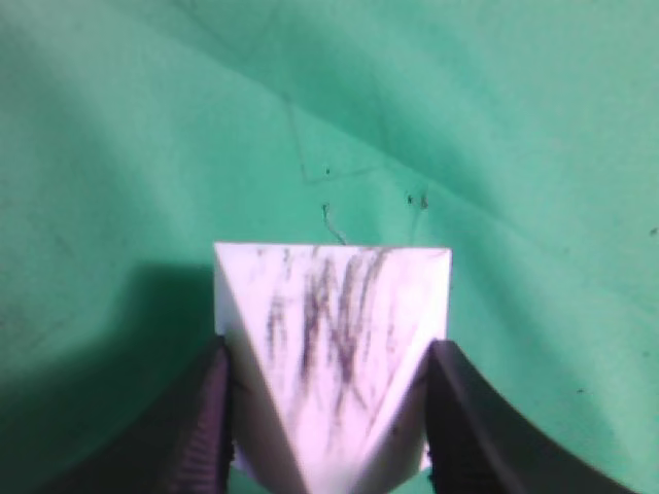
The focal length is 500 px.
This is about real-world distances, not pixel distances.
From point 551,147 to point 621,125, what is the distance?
0.087 feet

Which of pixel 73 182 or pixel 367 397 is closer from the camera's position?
pixel 367 397

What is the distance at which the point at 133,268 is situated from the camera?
0.581 ft

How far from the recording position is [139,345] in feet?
0.593

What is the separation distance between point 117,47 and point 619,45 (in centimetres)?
17.2

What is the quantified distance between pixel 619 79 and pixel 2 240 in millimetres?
221

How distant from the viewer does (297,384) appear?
105mm

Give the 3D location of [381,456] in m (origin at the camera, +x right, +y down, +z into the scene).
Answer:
(0.010, 0.048, 0.107)

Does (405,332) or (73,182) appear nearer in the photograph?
(405,332)

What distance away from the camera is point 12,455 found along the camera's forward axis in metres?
0.182

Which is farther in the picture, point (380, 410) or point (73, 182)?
point (73, 182)

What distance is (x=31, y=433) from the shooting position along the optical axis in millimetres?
182

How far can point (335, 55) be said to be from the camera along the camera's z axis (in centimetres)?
17.3

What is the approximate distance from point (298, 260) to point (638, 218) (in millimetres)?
141

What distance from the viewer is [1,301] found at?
0.576 ft

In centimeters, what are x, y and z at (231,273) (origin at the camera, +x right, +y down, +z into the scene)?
(-2.3, 1.0, 11.4)

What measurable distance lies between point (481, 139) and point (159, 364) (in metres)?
0.140

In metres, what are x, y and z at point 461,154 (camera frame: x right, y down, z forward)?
(0.046, -0.026, 0.180)

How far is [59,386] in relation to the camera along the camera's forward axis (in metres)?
0.181

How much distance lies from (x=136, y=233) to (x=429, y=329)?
110mm

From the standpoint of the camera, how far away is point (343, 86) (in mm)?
174
